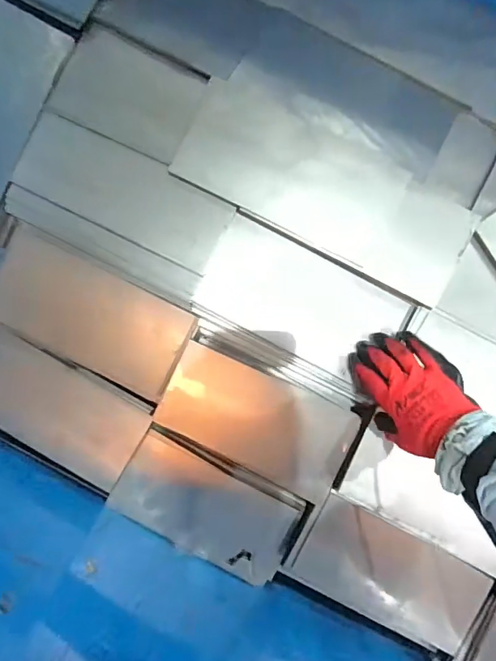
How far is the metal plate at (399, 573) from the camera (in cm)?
64.1
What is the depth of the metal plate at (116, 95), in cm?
52.4
